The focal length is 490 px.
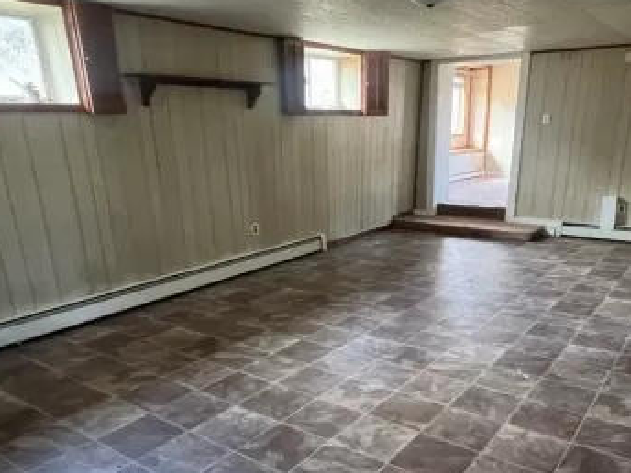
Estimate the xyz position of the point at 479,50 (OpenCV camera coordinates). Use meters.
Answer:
(1.99, -2.20, 5.89)

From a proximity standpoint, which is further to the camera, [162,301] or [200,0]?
[162,301]

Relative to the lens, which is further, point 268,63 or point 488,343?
point 268,63

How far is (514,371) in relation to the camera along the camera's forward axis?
2.82 meters

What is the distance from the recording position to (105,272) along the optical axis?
12.8ft

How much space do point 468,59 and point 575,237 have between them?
2.69 m

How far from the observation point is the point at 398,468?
2.05 meters

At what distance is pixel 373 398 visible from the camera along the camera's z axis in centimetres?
260

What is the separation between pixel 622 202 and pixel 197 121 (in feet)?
16.1

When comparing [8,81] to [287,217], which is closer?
[8,81]

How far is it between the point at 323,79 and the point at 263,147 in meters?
1.55

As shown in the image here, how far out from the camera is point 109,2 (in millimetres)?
3556

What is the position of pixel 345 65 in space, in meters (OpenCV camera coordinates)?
(0.41, -2.09, 6.16)

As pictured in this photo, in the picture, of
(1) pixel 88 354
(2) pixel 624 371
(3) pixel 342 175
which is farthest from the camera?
(3) pixel 342 175

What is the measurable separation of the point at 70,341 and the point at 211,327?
945 millimetres

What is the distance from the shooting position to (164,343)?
3.40 meters

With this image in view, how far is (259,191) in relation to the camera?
5015mm

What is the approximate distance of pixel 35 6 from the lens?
347 cm

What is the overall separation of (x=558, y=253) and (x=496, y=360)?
2.91 metres

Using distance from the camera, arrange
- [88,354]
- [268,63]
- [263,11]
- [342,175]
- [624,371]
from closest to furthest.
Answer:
[624,371] < [88,354] < [263,11] < [268,63] < [342,175]

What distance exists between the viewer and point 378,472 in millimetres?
2035

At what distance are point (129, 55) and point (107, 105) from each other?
442 millimetres

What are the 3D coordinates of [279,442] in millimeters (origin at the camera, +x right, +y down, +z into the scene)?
(-155, 966, 2263)
